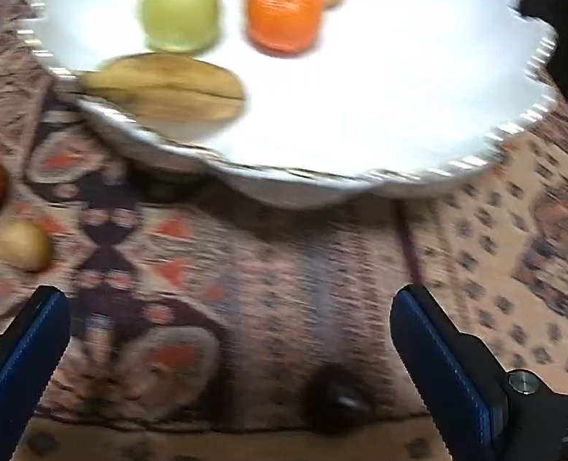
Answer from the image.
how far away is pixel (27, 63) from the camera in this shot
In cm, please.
22.8
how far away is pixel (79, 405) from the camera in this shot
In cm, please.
14.9
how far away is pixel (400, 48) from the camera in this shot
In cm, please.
25.9
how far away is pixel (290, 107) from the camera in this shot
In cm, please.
22.8
